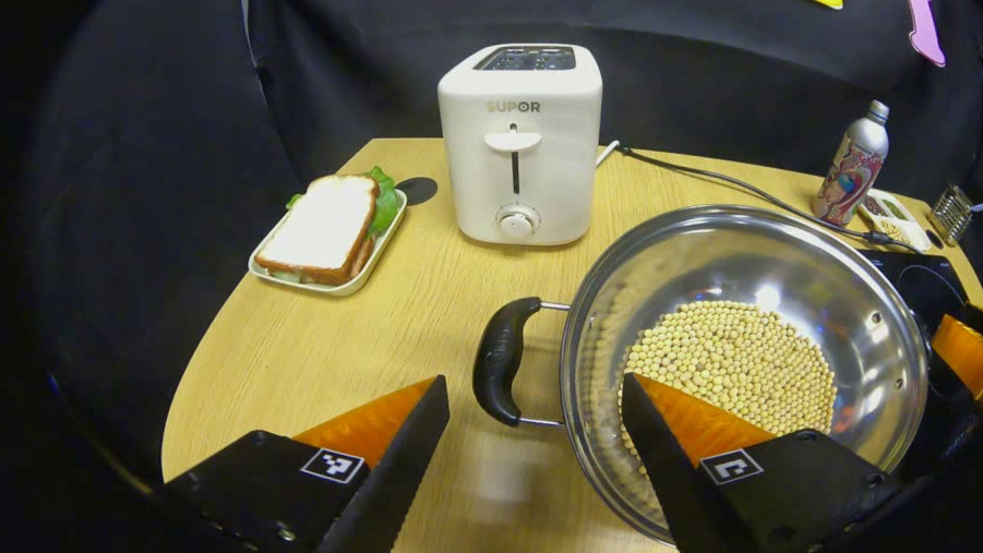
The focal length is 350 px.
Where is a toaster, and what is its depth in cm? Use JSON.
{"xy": [520, 91], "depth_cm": 20.7}
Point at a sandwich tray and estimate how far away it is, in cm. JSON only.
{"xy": [351, 287], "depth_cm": 24.6}
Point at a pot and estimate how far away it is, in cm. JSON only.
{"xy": [715, 251], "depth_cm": 24.5}
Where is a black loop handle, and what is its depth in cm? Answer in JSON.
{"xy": [496, 401], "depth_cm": 13.4}
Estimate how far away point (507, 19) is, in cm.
42.5
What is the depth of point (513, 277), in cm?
27.8
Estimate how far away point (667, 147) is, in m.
0.567
